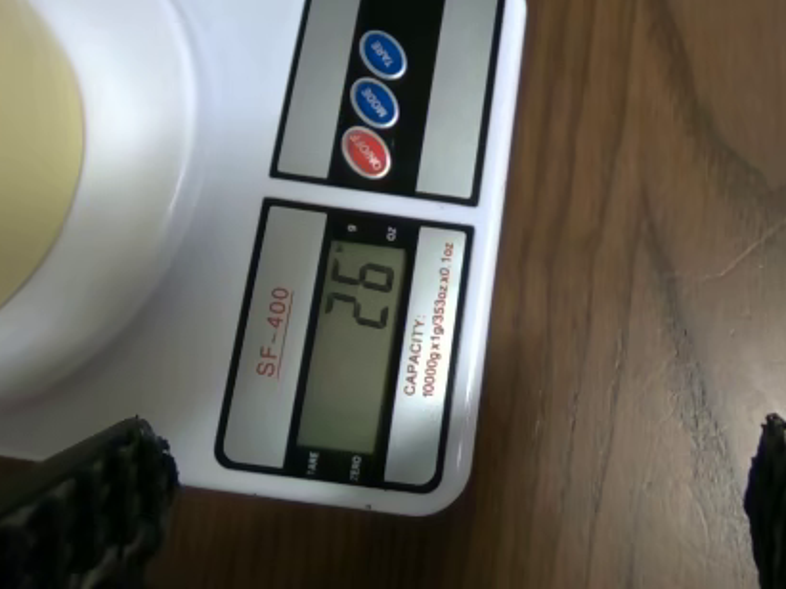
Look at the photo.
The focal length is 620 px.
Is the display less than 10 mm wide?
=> Nope
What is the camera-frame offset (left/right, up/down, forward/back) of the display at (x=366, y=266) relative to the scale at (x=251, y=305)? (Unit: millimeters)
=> Right 29 mm; up 10 mm; forward 3 mm
